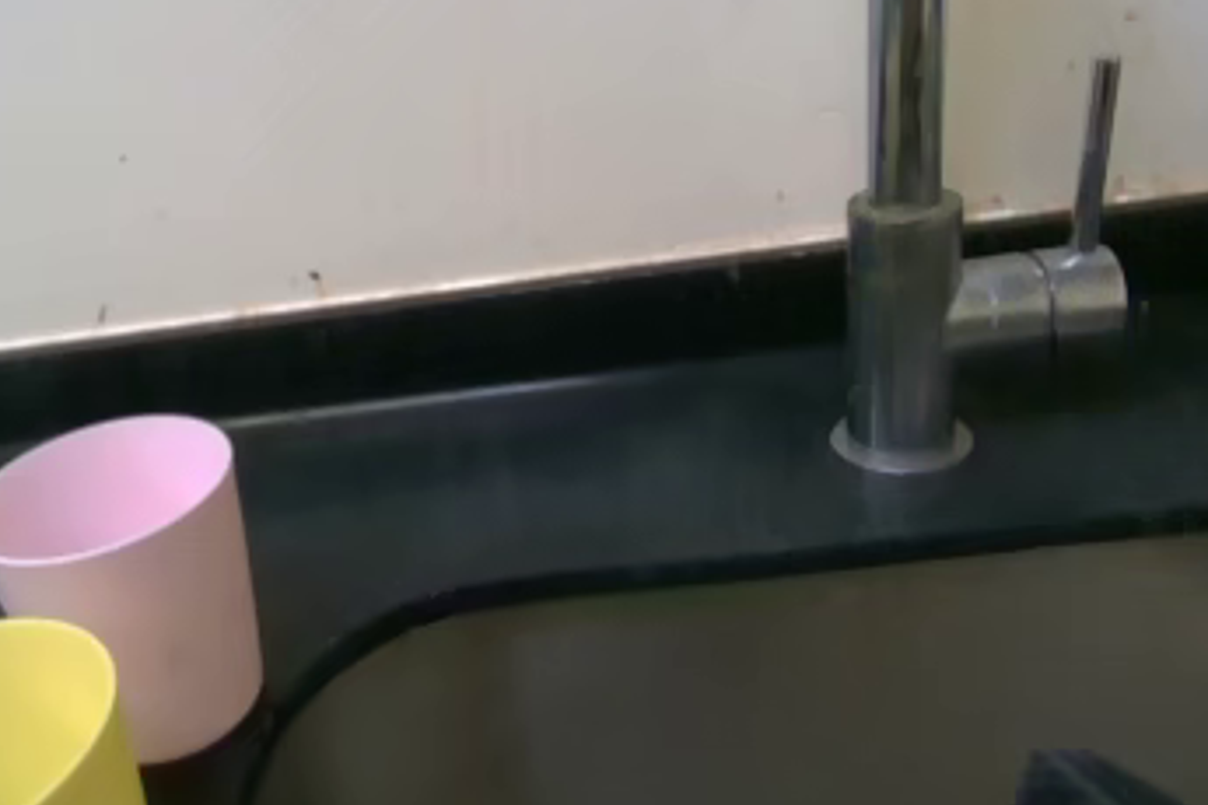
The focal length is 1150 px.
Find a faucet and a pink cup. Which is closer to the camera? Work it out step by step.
Faucet: at (933, 306), depth: about 37.2 cm
Pink cup: at (110, 582), depth: about 30.2 cm
Depths: 30.2 < 37.2
Answer: pink cup
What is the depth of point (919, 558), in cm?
36.5
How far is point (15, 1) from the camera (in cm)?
45.2
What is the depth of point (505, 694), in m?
0.391
